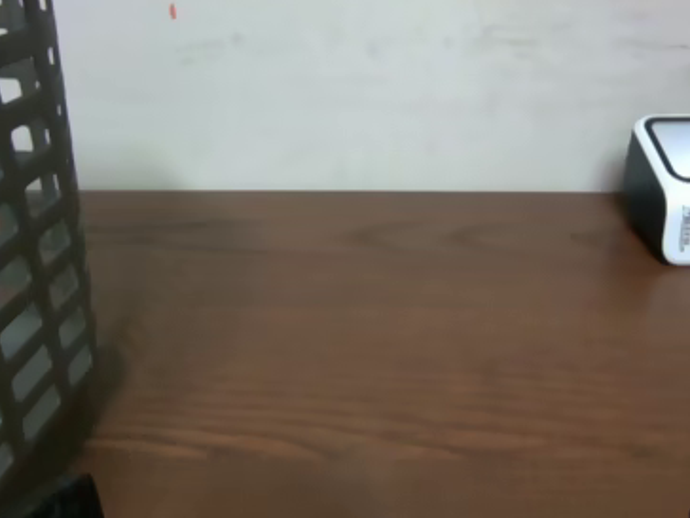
Order point x=419, y=469 and point x=577, y=277 by distance to the camera: which is closest?
Point x=419, y=469.

Estimate the true distance between point x=374, y=277 and point x=419, y=469.
Around 191 millimeters.

Tell me the distance from the viewpoint to point x=72, y=458.
Around 330 millimeters.

What's the difference between how far point x=338, y=321 is and how far point x=474, y=435 is from the camera?
Around 99 millimeters.

Between point x=577, y=277 and point x=565, y=452, what's the distance?
Around 183 millimeters.

